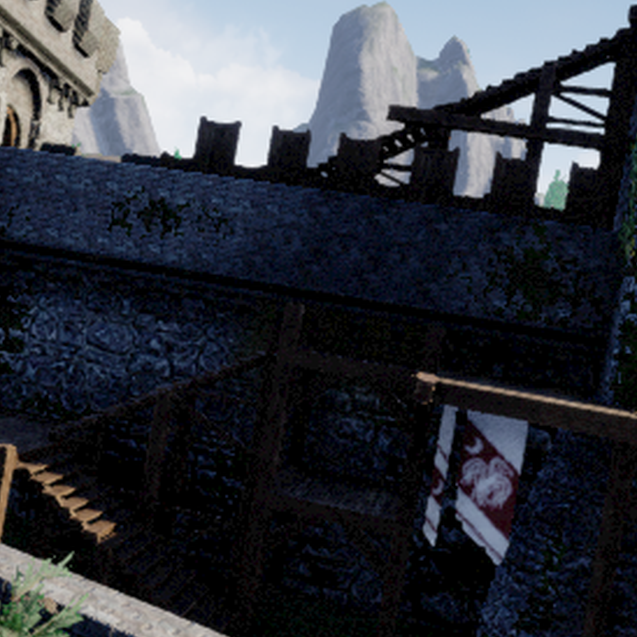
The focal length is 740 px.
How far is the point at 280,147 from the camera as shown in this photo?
65.9 ft

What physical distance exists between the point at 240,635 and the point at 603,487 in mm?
7987

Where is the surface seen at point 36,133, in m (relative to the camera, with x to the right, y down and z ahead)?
(-9.75, -6.42, 25.59)

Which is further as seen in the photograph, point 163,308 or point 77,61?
point 77,61

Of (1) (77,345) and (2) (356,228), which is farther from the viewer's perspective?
(1) (77,345)

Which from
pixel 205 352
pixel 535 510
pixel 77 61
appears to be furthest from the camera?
pixel 77 61

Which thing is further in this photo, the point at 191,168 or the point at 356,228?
the point at 191,168

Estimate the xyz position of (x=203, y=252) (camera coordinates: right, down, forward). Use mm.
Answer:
(-2999, -1755, 19430)

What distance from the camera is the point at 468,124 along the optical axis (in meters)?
19.5

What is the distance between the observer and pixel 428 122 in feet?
63.9

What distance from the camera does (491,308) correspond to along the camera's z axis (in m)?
18.1

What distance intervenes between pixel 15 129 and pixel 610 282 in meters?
19.3

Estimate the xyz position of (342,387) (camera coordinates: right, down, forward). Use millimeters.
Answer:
(641, 1745, 19196)

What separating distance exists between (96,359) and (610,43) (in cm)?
1600

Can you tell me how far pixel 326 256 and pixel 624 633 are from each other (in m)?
10.4

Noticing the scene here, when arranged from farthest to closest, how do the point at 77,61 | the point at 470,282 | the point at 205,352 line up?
the point at 77,61 → the point at 205,352 → the point at 470,282

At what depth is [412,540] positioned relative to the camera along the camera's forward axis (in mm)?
18807

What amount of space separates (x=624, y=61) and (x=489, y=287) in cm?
710

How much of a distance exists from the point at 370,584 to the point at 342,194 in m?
9.92

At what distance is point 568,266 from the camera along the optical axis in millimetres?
17743

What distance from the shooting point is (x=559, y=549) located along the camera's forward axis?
47.8 feet

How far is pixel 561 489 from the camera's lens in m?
14.9

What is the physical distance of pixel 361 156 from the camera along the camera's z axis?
19.7m
